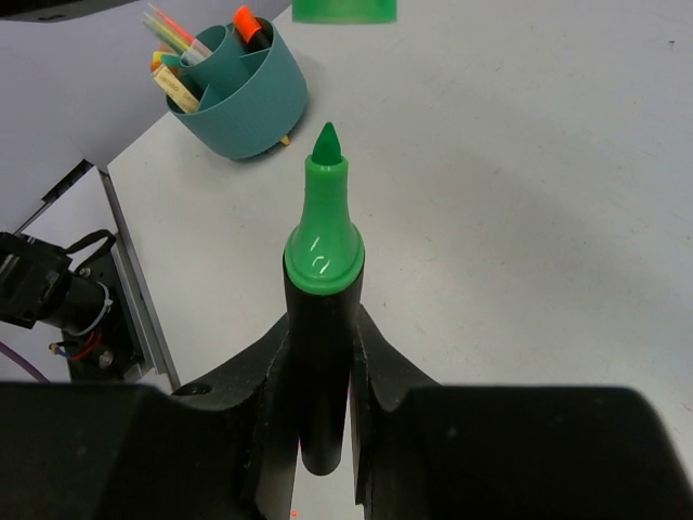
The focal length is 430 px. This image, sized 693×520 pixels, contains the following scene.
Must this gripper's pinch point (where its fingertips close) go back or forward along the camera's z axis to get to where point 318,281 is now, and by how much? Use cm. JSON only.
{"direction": "back", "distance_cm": 6.7}

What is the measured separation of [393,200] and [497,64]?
0.593ft

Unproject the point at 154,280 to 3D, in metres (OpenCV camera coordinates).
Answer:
(-0.227, 0.016, 0.498)

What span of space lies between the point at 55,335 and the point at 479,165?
542mm

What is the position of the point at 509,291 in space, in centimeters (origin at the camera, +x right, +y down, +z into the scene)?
(12.2, 1.9, 31.9)

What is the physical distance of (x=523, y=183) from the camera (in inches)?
13.96

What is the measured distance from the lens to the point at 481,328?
1.034 ft

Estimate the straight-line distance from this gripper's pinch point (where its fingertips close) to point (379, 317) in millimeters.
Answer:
208

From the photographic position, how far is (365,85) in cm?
49.8

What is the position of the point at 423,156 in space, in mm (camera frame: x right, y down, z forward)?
(75, -107, 412)

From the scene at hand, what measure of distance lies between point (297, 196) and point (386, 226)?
0.389 feet

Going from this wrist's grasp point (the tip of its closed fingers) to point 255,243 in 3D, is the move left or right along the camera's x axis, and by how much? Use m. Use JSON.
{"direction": "left", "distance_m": 0.092}

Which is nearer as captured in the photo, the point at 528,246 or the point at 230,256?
the point at 528,246

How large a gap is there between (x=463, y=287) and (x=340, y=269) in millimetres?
269

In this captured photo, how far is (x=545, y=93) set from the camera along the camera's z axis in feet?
1.269

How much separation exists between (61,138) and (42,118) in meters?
0.036

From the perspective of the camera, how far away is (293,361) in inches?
3.99

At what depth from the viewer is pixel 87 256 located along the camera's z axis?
55.8 centimetres

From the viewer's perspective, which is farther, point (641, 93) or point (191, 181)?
point (191, 181)

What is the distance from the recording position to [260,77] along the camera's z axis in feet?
1.413

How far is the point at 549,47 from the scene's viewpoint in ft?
1.343

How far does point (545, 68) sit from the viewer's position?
399 millimetres

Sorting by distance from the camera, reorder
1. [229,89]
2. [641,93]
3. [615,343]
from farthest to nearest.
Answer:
[229,89]
[641,93]
[615,343]

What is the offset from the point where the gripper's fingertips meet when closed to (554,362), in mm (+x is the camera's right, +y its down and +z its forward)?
(147, 48, 135)

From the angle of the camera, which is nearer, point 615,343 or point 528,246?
point 615,343

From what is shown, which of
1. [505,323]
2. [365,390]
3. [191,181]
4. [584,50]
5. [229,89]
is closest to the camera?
[365,390]

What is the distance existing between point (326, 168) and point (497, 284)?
0.279 meters
